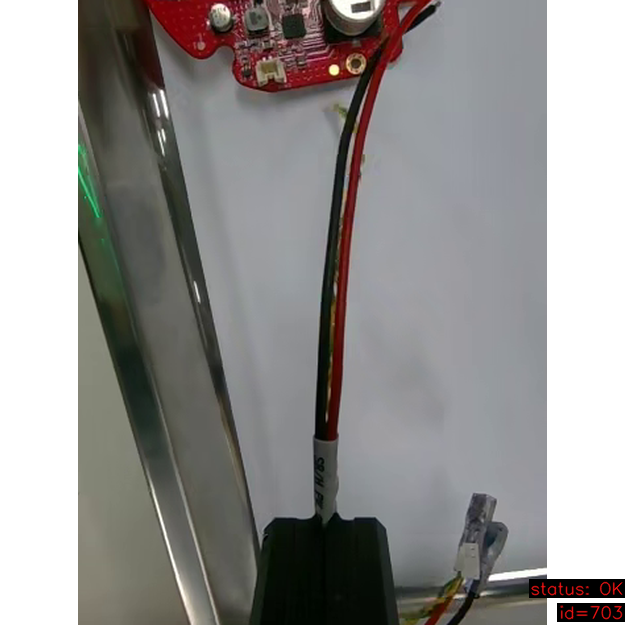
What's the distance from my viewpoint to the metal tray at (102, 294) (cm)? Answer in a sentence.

I'd estimate 15.1 centimetres.

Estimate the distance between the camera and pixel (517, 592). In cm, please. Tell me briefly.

Approximately 19.6 centimetres.

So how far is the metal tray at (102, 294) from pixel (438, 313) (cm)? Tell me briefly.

10.6 centimetres

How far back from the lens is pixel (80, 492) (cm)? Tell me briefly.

21.0 centimetres.

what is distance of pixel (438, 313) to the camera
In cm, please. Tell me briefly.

Roughly 17.5 centimetres.

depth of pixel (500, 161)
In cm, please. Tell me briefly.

16.0 centimetres from the camera.

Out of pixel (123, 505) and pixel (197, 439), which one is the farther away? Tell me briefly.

Farther: pixel (123, 505)

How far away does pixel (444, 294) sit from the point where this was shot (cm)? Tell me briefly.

17.3 centimetres or so.

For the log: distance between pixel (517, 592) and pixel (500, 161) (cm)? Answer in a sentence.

It's about 15.7 centimetres.

